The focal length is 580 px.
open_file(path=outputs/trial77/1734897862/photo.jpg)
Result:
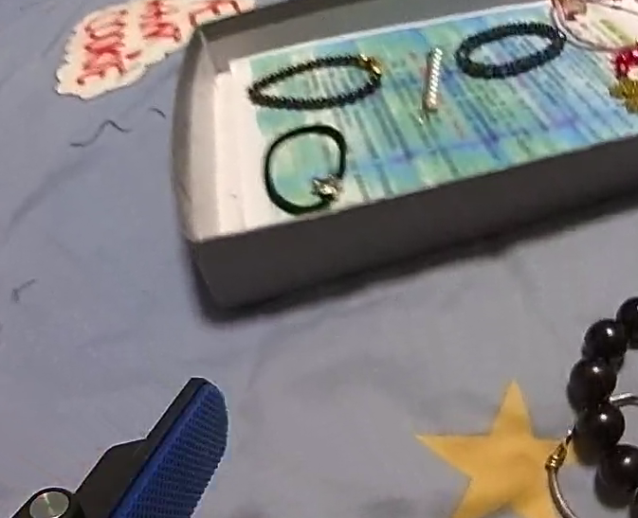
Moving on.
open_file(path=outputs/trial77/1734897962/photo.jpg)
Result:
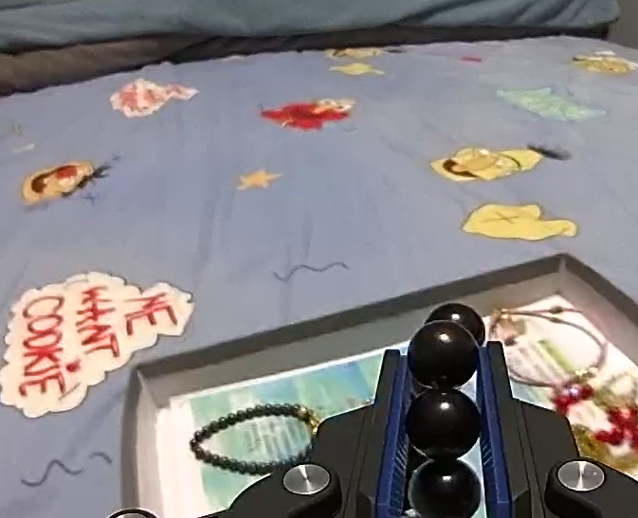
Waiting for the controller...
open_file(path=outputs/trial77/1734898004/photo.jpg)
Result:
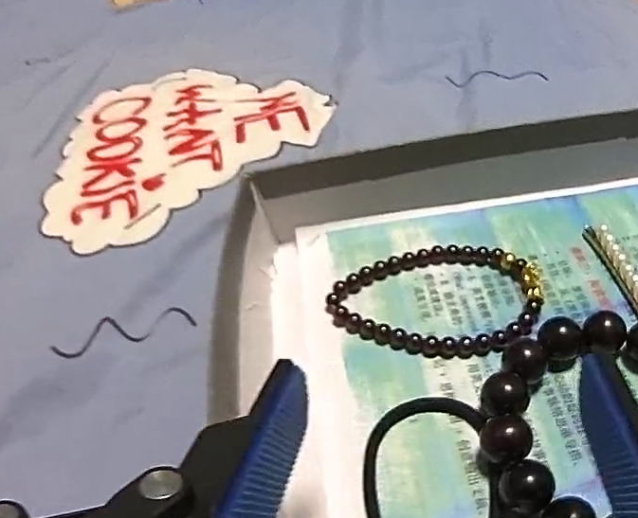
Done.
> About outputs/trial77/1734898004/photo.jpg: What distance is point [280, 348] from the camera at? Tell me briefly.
Somewhere near 19.6 centimeters.
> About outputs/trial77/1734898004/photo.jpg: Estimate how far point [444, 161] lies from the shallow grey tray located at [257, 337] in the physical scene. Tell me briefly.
Just about 9.8 centimeters.
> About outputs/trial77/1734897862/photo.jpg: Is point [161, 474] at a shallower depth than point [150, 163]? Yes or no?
Yes
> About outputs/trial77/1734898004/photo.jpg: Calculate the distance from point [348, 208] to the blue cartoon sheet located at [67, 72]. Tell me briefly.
I get 27.3 centimeters.
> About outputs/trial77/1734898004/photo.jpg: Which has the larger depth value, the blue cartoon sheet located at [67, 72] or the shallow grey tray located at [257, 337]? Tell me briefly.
The blue cartoon sheet is further.
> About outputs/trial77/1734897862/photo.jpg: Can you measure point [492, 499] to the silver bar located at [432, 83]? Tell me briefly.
Straight line: 21.1 centimeters.
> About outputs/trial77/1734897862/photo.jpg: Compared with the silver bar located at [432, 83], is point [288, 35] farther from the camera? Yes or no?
Yes
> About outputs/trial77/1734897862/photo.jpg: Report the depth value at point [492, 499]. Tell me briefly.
It's 15.3 centimeters away.
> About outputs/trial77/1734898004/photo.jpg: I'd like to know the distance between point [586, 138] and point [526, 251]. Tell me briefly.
Somewhere around 5.6 centimeters.
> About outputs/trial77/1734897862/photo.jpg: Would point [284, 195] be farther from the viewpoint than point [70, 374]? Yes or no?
Yes
